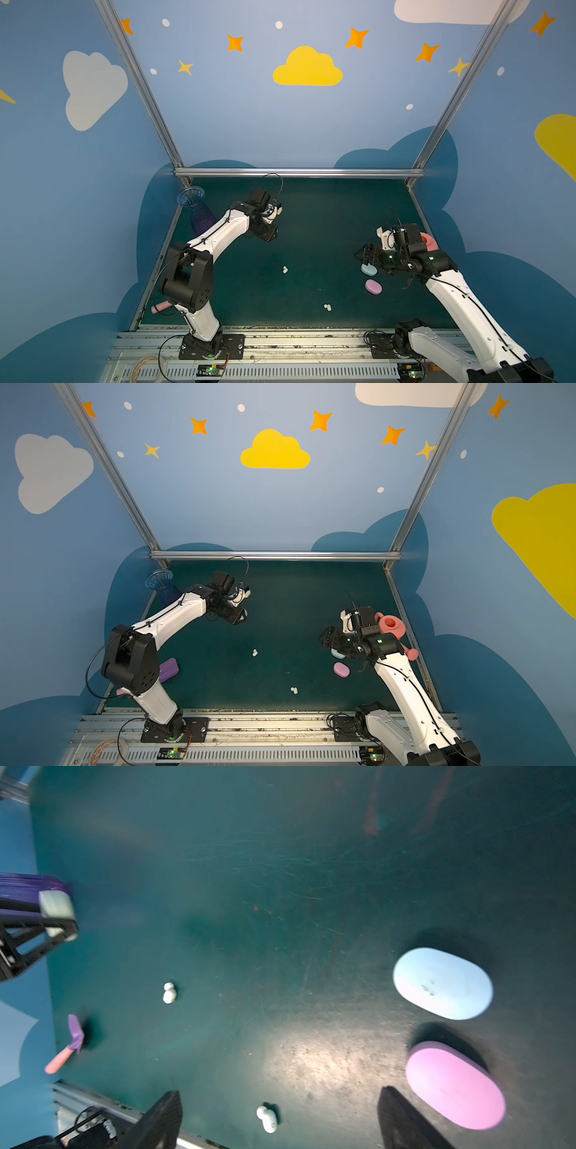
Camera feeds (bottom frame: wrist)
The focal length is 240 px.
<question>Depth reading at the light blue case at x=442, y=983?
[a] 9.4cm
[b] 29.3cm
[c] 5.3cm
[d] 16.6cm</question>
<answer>[d]</answer>
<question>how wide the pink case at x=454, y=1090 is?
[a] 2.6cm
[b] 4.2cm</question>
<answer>[b]</answer>
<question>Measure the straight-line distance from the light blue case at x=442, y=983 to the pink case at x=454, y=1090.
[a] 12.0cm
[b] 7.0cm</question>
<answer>[b]</answer>
